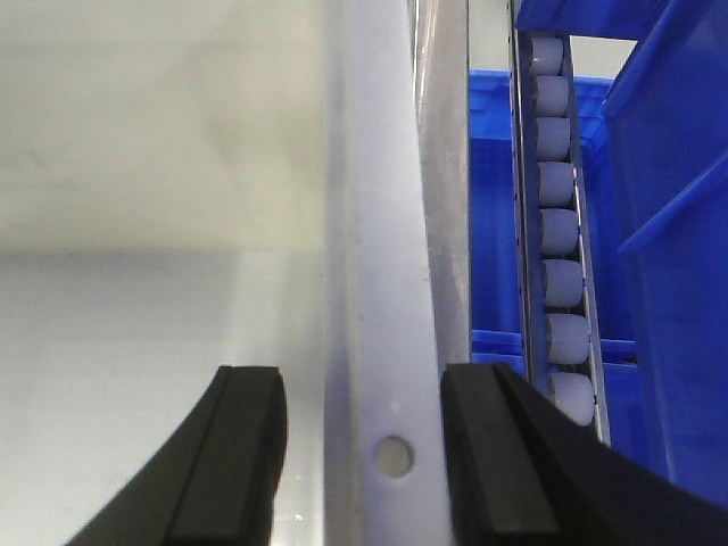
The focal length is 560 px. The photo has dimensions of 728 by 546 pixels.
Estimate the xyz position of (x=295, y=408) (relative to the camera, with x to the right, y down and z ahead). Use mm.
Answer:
(-40, 91, 329)

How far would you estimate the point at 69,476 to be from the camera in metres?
0.289

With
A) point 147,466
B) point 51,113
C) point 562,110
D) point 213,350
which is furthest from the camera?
point 562,110

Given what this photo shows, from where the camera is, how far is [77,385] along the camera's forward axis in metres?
0.308

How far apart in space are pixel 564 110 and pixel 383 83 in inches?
12.92

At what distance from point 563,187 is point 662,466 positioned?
18.0cm

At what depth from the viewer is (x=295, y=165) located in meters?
0.253

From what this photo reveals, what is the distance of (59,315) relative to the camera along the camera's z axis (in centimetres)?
32.4

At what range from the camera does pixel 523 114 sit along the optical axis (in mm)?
416

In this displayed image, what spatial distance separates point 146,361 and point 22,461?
0.076 m

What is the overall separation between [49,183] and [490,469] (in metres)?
0.261

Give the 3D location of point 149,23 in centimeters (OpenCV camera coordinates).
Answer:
(-7.0, -7.5, 18.5)

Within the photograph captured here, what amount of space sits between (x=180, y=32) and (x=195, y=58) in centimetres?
1.2

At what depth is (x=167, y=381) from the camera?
0.308 m

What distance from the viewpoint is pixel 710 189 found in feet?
0.871

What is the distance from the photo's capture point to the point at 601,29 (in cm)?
41.3

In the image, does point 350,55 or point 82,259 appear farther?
point 82,259

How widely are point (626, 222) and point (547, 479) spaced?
301mm

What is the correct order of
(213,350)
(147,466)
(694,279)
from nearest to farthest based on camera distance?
(147,466) < (694,279) < (213,350)

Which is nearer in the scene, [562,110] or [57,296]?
[57,296]

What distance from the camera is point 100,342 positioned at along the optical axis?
318mm

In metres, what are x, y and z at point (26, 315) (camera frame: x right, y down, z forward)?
(-0.192, 0.035, 0.324)

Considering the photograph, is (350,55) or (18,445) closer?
(350,55)
